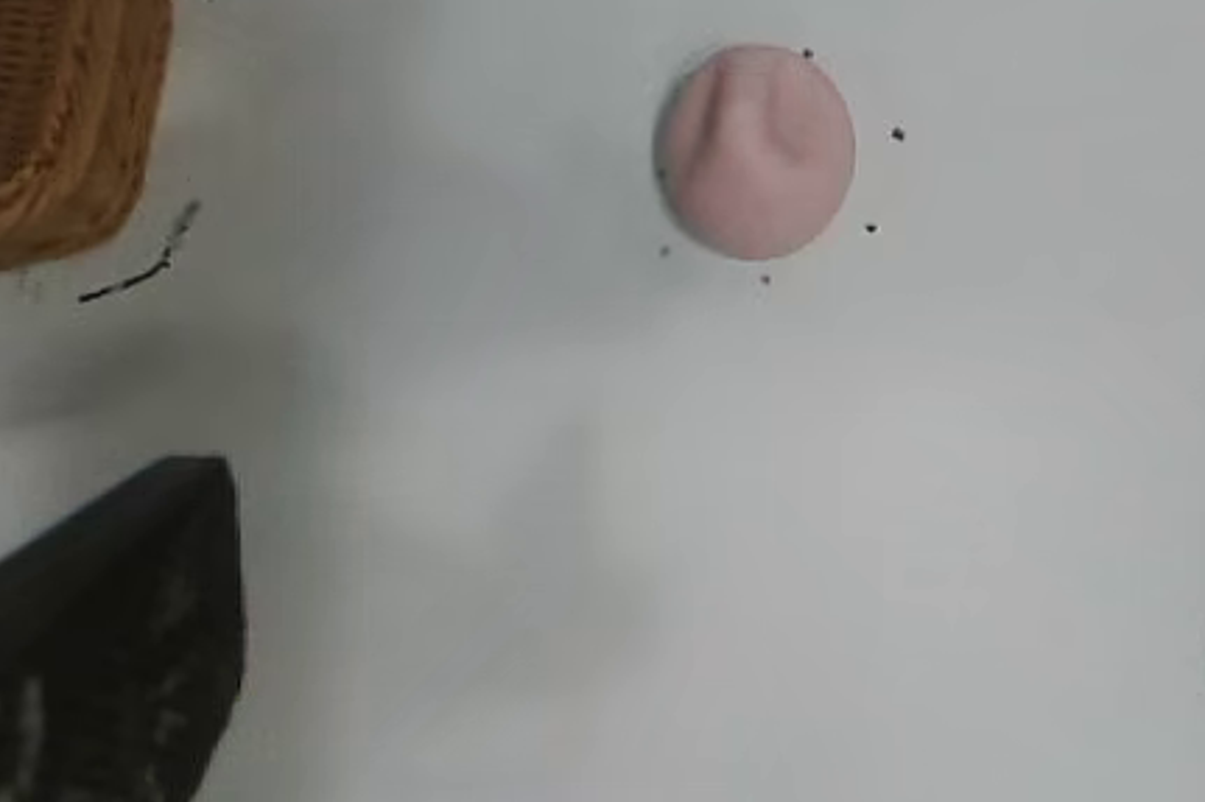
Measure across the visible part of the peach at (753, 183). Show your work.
Actual size ≈ 6.6 cm
Opposite edges: (753, 46), (753, 261)
Apparent size = 261 - 46 = 215 px
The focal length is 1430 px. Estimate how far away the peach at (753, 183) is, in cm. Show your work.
Depth = focal length * actual size / apparent size = 1430 * 6.6 / 215 = 43.9 cm
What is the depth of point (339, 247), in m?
0.466
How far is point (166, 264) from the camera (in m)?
0.469
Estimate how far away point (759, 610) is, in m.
0.401
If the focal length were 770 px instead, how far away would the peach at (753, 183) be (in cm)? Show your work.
Depth = focal length * actual size / apparent size = 770 * 6.6 / 215 = 23.6 cm
